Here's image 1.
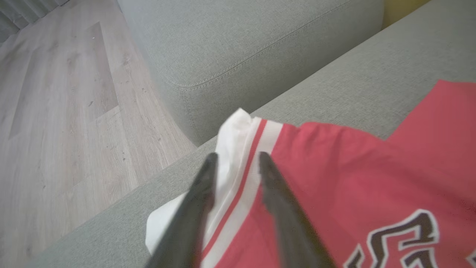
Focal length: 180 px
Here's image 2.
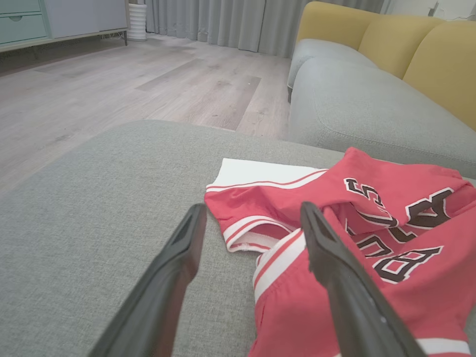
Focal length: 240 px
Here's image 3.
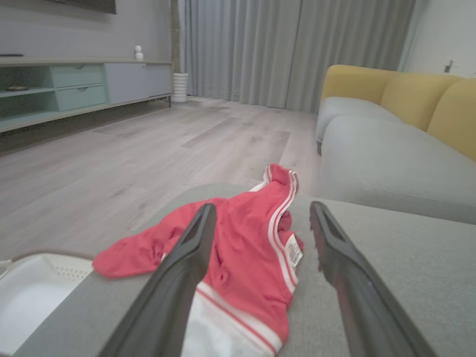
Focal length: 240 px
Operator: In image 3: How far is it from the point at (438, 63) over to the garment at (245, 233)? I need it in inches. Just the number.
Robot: 105.7
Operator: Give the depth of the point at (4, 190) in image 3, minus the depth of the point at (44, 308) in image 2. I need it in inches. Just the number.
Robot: 37.6
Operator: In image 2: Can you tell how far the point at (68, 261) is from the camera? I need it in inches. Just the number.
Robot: 7.6
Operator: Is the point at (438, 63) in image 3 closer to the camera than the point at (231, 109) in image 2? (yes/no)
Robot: no
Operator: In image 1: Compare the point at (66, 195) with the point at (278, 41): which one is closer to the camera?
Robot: point at (278, 41)
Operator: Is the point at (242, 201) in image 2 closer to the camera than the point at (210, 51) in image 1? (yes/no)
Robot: yes
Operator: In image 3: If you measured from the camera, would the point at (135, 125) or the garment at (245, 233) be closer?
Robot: garment at (245, 233)
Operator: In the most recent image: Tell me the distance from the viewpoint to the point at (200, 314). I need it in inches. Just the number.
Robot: 9.3
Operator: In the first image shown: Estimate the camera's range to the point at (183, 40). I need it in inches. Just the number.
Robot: 14.5
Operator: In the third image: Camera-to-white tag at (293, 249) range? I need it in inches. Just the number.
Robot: 10.9
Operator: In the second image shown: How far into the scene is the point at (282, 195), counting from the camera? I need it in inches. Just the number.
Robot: 8.8
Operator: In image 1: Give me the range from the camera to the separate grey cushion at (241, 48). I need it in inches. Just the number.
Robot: 13.3
